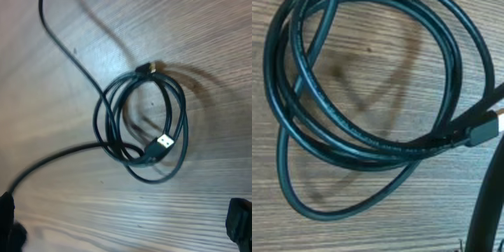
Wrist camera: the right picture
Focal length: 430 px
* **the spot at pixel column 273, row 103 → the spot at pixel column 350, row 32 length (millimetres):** 64
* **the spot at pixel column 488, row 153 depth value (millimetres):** 327
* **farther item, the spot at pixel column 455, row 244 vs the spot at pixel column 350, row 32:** spot at pixel column 455, row 244
